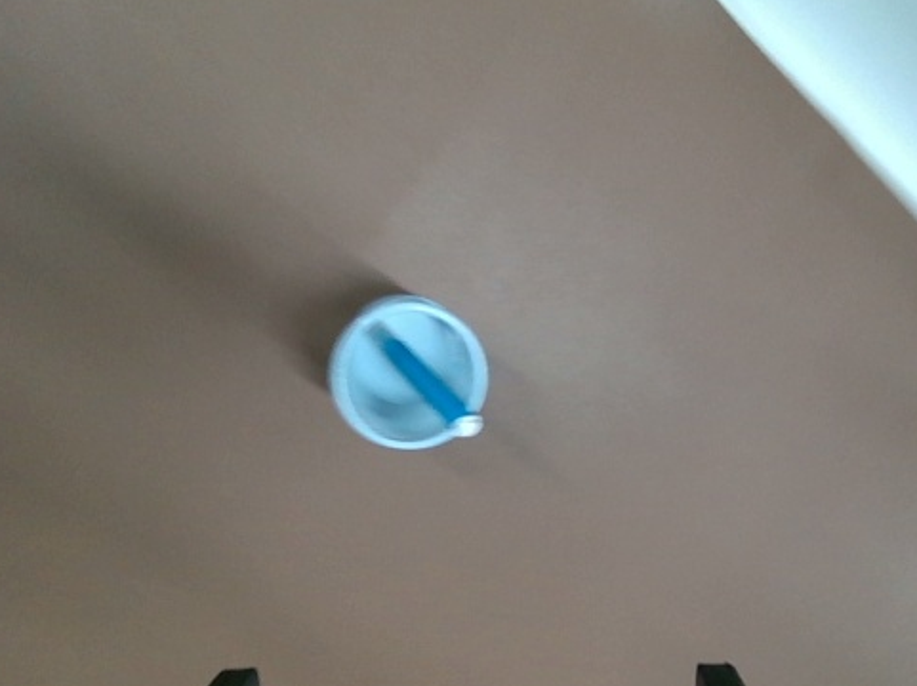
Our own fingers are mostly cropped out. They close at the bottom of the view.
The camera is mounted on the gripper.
1. in the cam frame, jaws up or down toward the blue marker @ (468, 423)
up
2. left or right of the gripper, the blue marker @ (468, 423)?
left
3. Along the approach direction, how far is the blue marker @ (468, 423) past the fingertips? Report lengths in cm.
27.9
